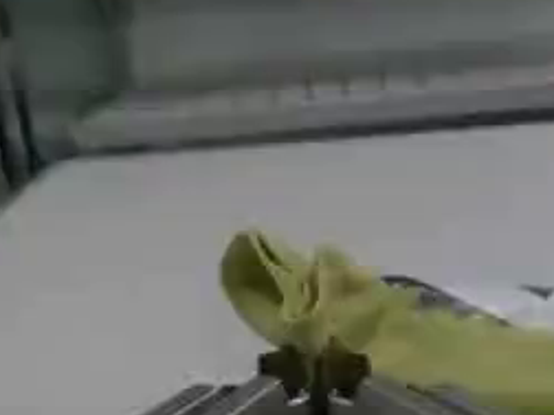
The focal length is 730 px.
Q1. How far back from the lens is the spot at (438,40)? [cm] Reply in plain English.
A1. Measured from the camera, the spot at (438,40) is 137 cm away.

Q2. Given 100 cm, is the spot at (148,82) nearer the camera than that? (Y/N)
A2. N

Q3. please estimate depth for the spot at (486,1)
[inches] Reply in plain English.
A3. The camera is separated from the spot at (486,1) by 53 in.

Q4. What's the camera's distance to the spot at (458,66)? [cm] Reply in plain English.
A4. Along the camera's viewing axis, the spot at (458,66) is 117 cm out.

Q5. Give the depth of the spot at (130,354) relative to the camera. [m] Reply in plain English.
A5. The camera is separated from the spot at (130,354) by 0.33 m.

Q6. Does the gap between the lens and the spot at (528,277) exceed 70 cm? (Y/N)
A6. N

